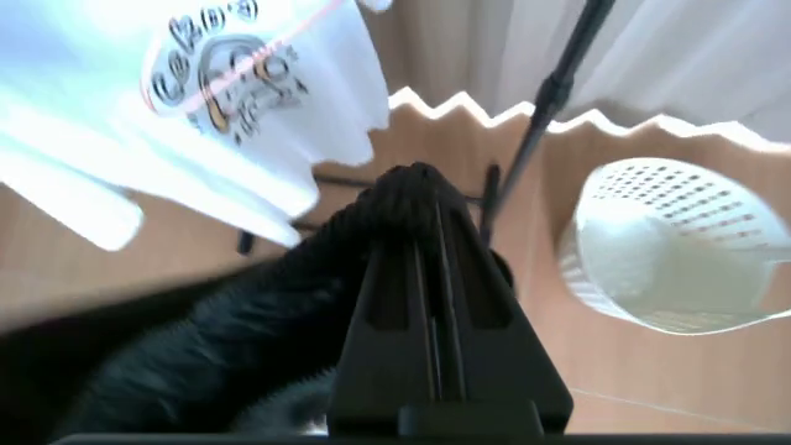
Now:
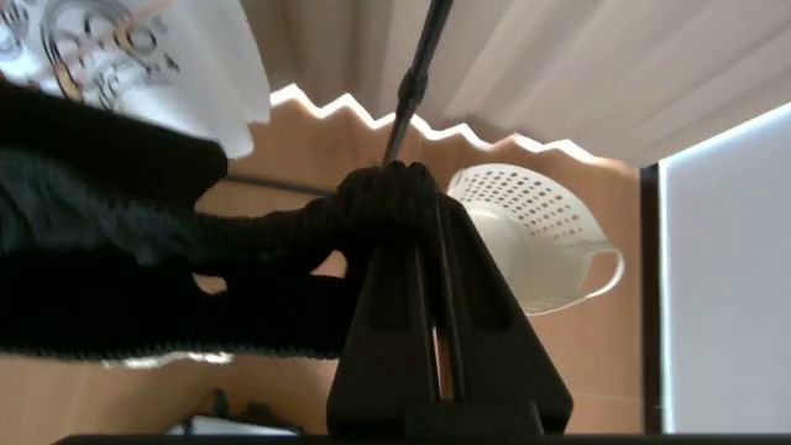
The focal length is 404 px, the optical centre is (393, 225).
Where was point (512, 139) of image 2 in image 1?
[655, 121]
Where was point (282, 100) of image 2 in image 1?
[397, 105]
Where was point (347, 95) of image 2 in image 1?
[462, 94]
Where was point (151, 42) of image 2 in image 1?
[283, 69]
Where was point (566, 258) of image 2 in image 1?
[734, 266]
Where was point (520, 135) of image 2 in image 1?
[666, 116]
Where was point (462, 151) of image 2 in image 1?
[592, 140]
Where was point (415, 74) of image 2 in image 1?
[559, 80]
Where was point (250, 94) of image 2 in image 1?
[370, 105]
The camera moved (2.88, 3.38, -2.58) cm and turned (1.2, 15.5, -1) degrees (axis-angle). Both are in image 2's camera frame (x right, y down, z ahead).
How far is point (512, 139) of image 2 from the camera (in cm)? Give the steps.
Match in image 1: (655, 121)
Lens distortion: small
With the camera's turn undone = (655, 121) rotated by (-1.2, -15.5, 1) degrees = (521, 145)
Shift in x = 521 - 512 = 9 px, too small to triangulate
Depth by eye ~ 139.3 cm
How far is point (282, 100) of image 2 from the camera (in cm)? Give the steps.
Match in image 1: (397, 105)
Lens distortion: small
With the camera's turn undone = (397, 105) rotated by (-1.2, -15.5, 1) degrees = (288, 109)
Shift in y = 109 - 100 = 9 px, too small to triangulate
Depth by eye ~ 131.9 cm
